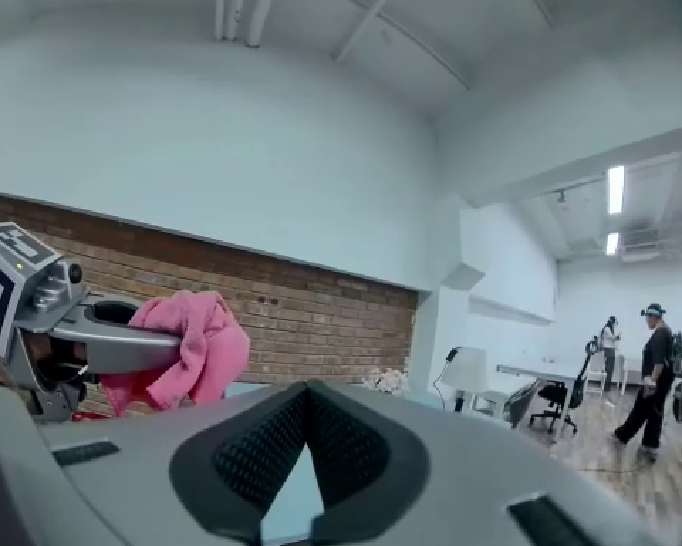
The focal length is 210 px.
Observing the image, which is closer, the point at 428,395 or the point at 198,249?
the point at 198,249

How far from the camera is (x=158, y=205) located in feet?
2.199

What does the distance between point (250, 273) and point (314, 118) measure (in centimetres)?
97.0

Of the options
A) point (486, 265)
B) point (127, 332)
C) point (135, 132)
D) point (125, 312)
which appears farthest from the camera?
point (486, 265)

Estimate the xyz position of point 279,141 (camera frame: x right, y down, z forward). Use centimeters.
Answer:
(-30.5, -68.4, 96.5)

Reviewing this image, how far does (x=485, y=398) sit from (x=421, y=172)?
68.74 inches

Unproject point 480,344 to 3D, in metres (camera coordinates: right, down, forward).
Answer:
(1.574, 0.792, 2.158)

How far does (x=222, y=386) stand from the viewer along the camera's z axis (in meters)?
0.151

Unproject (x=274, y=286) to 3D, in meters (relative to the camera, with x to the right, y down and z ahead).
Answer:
(-0.336, 0.070, 1.052)

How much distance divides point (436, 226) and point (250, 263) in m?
1.310

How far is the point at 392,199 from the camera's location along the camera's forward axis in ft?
4.410

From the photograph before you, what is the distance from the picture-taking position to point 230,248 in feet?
3.106

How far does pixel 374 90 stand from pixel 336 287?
61.64 inches

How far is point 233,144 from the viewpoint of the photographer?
845 millimetres

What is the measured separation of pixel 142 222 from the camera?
0.636 meters

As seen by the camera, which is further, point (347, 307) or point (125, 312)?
point (347, 307)

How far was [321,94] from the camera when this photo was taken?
112.6 centimetres

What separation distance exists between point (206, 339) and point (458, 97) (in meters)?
2.396

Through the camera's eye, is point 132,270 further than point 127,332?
Yes

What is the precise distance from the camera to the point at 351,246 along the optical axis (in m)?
1.149

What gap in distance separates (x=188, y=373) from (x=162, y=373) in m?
0.030

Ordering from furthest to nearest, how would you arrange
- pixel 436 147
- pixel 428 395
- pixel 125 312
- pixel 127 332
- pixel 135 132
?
pixel 436 147 → pixel 428 395 → pixel 135 132 → pixel 125 312 → pixel 127 332

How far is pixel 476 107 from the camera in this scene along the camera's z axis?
1.357m
